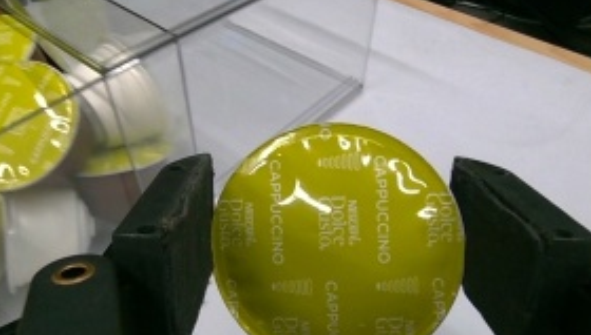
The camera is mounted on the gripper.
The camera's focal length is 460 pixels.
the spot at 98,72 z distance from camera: 16.0 centimeters
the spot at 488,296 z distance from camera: 8.3 centimeters
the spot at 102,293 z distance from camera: 6.0 centimeters
